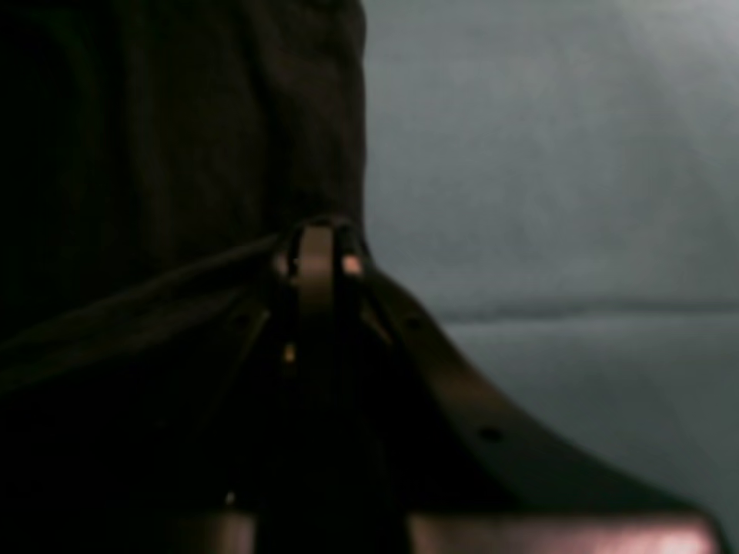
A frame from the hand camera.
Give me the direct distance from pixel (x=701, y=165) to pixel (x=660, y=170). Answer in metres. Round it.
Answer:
Estimated: 0.03 metres.
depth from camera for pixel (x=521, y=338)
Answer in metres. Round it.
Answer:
The depth is 0.22 metres.
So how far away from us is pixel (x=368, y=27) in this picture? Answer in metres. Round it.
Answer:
It's about 0.28 metres away.
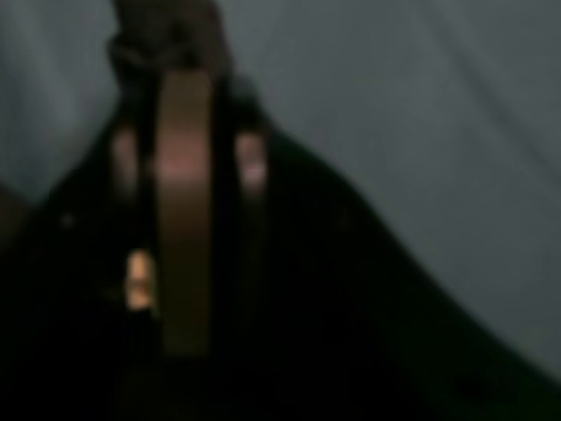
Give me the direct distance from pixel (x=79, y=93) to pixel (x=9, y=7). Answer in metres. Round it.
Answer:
Estimated: 0.06 metres.
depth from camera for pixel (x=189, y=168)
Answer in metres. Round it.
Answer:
The depth is 0.09 metres.
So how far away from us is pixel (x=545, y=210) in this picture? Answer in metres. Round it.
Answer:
It's about 0.17 metres away.
